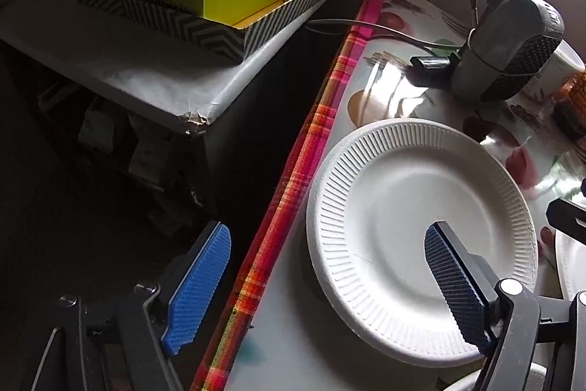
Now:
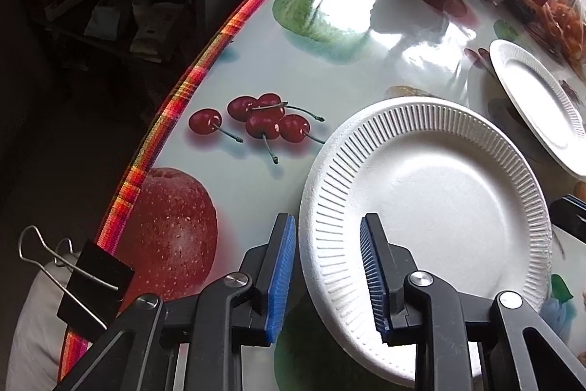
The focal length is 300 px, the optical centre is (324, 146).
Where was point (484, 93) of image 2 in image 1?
hidden
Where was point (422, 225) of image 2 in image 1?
out of view
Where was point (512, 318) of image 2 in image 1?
on the gripper
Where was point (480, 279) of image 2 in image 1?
out of view
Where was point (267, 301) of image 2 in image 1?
on the gripper
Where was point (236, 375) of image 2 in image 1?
on the gripper
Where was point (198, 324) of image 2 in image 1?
on the gripper
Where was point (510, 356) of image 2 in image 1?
on the gripper
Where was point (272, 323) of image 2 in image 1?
on the gripper
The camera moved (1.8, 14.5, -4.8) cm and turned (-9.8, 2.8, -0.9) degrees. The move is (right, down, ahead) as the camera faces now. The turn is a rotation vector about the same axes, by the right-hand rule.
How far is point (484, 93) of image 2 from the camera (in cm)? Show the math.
Match in image 1: hidden, so can't triangulate
Depth by eye ≈ 24.3 cm
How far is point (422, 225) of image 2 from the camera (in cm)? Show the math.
Match in image 1: out of view, so can't triangulate
Depth by eye ≈ 15.6 cm
